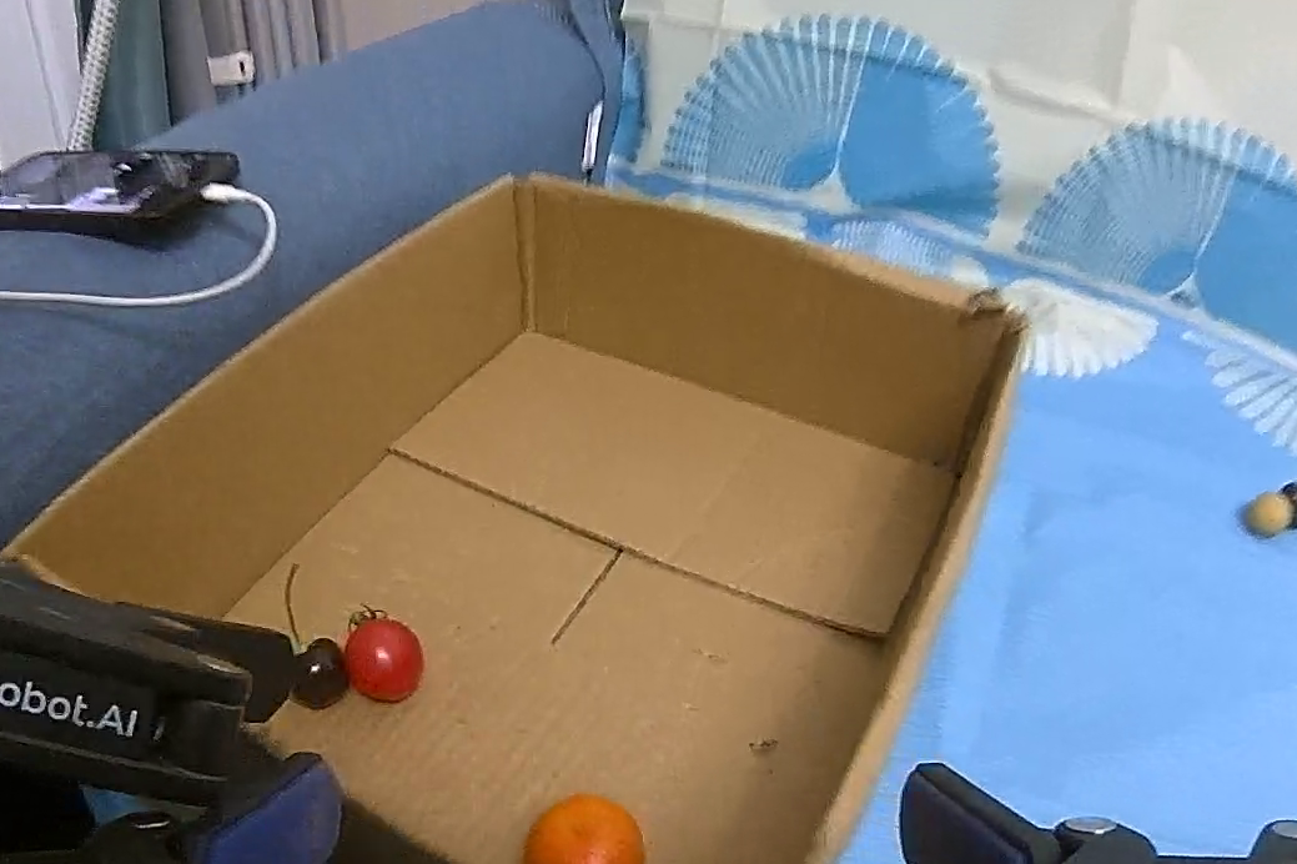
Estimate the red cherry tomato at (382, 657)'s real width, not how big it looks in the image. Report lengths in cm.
~3.2 cm
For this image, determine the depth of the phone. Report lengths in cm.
~38.7 cm
